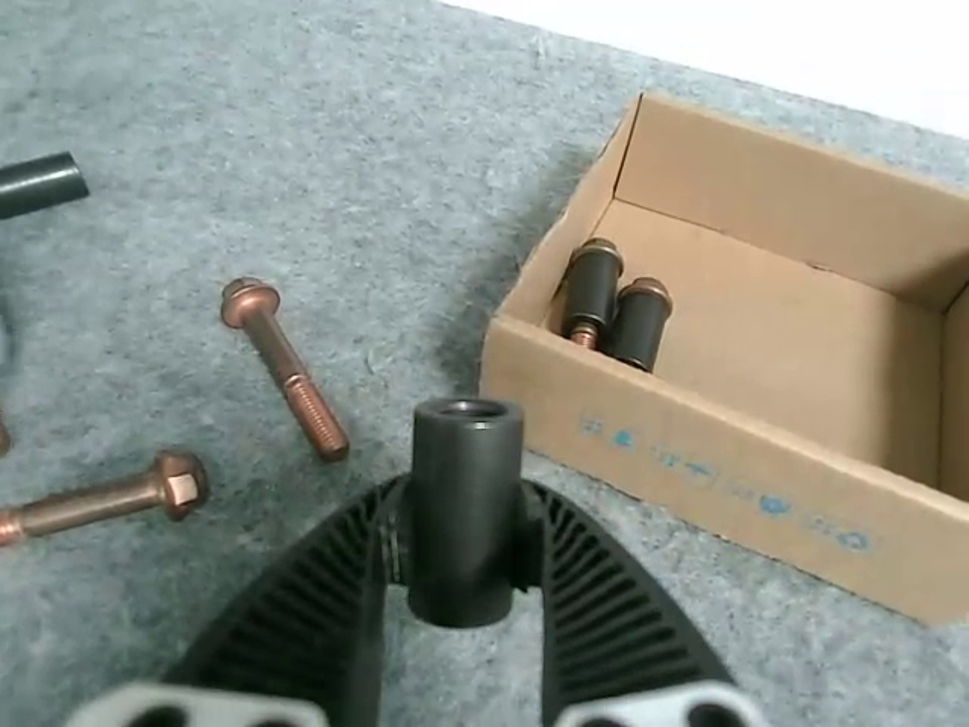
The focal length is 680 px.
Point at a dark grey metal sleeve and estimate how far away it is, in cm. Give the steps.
Position in the image: (41, 182)
Edges: (32, 159), (45, 206)
Apparent span = √((45 - 32)² + (206 - 159)²) = 49 px
Physical span ≈ 1.8 cm
Depth = focal length × physical span / apparent span = 680 × 1.8 / 49 = 25.0 cm
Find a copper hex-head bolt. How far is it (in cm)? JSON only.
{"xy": [250, 302], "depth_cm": 23.2}
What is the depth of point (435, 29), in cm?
40.1
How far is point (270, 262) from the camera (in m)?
0.262
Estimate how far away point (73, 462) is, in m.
0.200
